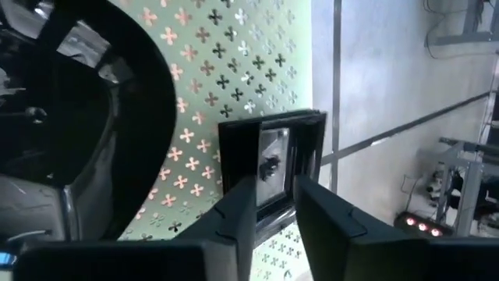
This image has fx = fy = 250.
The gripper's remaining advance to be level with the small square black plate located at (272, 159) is 2.9 cm.
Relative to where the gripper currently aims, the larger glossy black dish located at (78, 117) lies 7.8 cm left and 3.0 cm up.
